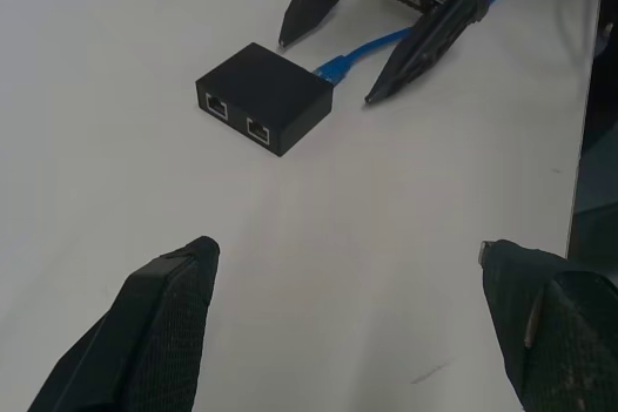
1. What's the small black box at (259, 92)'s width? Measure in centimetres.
Around 5.8 cm.
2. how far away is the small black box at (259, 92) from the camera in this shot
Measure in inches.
Around 8.9 in.
